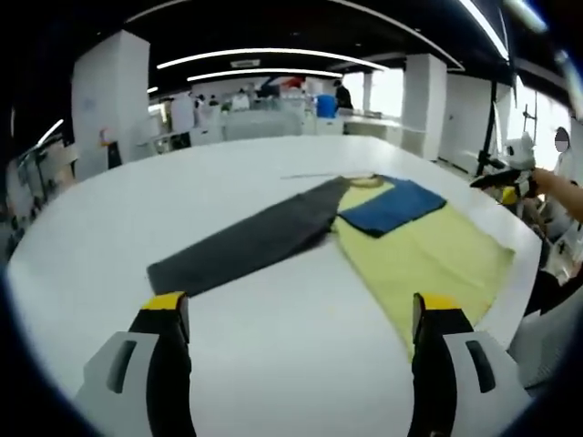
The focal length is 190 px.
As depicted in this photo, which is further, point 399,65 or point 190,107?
point 399,65

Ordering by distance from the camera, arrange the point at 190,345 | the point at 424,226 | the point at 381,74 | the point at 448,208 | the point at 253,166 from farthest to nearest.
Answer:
the point at 381,74 → the point at 253,166 → the point at 448,208 → the point at 424,226 → the point at 190,345

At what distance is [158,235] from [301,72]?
281.12 inches

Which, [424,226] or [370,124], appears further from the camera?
[370,124]

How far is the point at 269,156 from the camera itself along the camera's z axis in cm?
68.9

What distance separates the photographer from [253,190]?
1.451 feet

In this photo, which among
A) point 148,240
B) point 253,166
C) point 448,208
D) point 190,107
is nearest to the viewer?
point 148,240

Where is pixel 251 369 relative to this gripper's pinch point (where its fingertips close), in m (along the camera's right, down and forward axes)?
(-0.042, 0.094, 0.010)

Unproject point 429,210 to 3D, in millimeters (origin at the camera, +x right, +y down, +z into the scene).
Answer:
(292, -10, 365)

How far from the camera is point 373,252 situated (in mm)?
268

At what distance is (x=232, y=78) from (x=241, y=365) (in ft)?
23.46

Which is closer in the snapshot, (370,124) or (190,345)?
(190,345)

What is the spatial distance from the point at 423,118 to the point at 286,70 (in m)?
4.71

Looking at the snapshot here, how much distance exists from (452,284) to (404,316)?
0.10 m

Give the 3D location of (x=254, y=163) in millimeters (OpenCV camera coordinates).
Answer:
(-149, -172, 617)

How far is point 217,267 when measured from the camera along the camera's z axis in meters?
0.24

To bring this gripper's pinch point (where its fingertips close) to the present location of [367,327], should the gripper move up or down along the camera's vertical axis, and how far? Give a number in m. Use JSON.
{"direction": "down", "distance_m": 0.070}

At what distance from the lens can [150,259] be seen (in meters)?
0.24

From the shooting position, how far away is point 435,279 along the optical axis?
215 mm

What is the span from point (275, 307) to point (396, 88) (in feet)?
19.84

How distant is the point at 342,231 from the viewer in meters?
0.31

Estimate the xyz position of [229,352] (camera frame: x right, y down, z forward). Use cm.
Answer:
(-7.0, 13.6, 14.6)

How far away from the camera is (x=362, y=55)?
4030mm

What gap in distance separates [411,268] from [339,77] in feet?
24.81

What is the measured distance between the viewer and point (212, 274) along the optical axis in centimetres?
23.0

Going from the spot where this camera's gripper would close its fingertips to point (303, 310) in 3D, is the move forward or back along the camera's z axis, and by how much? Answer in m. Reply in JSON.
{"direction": "forward", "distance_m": 0.070}

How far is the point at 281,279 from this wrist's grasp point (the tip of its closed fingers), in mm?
114
